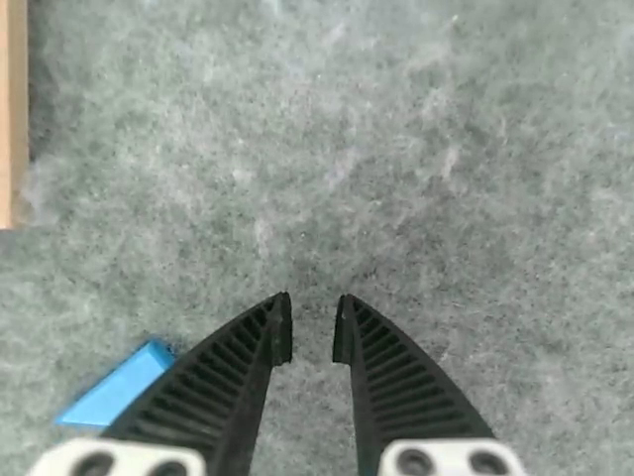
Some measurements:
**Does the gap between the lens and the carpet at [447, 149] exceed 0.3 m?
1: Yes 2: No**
2: No

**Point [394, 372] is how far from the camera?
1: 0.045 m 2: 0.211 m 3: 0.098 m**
3: 0.098 m

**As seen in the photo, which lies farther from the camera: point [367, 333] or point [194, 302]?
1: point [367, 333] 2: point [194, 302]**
2: point [194, 302]

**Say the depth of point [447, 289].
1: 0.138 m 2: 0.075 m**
1: 0.138 m

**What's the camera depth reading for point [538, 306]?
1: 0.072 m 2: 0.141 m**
2: 0.141 m

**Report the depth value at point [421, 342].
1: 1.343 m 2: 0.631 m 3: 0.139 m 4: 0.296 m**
3: 0.139 m

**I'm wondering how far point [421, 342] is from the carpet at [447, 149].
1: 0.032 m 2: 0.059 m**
2: 0.059 m

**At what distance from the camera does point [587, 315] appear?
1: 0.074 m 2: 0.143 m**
2: 0.143 m

